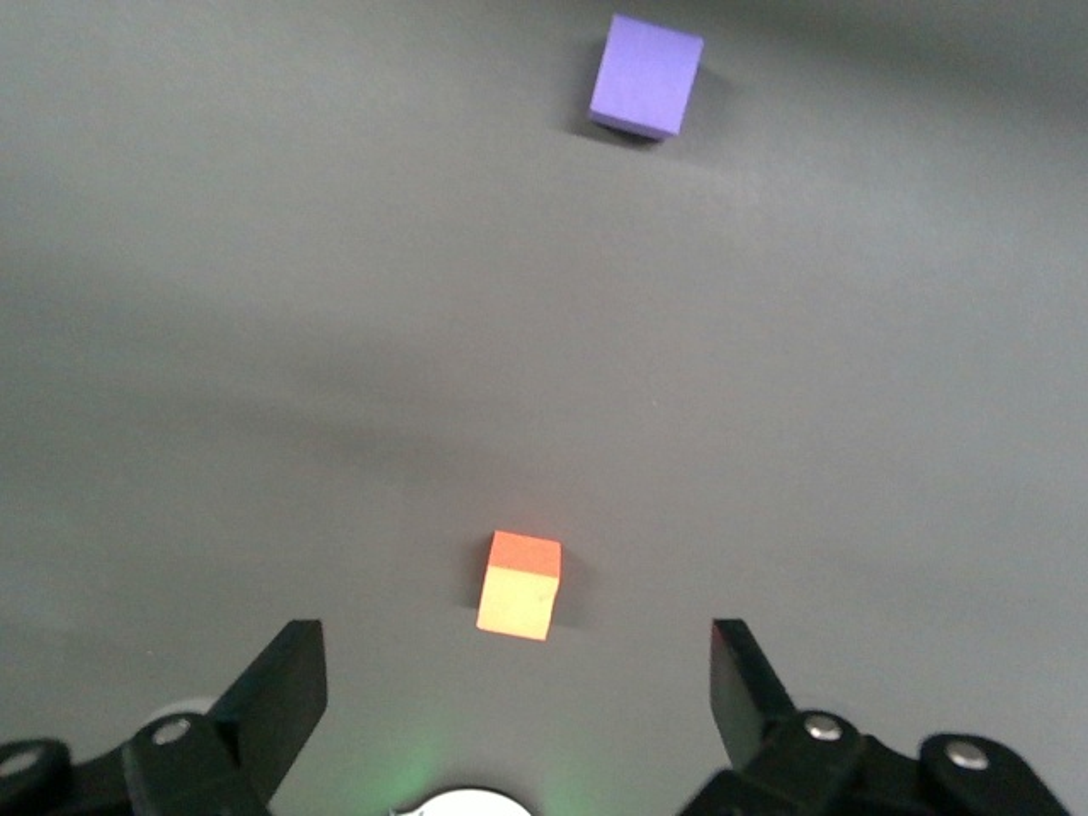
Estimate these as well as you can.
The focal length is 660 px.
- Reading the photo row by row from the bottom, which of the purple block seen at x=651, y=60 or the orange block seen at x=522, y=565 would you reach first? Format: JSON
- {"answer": "the orange block"}
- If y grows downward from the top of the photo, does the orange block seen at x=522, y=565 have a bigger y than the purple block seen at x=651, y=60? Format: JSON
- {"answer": "yes"}
